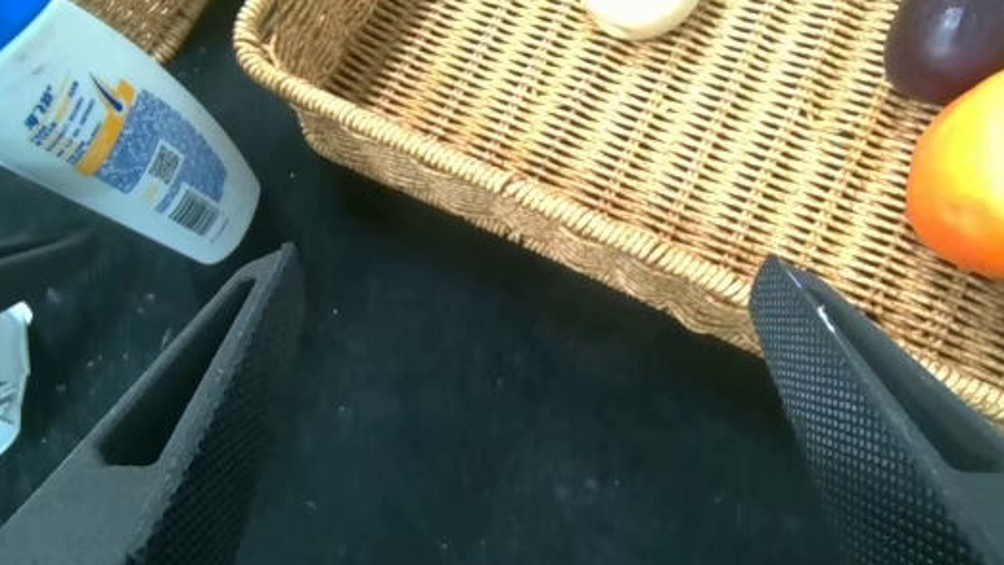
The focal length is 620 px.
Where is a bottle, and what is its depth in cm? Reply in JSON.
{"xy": [6, 69], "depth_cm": 17.3}
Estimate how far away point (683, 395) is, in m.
0.254
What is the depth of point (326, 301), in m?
0.290
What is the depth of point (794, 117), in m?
0.269
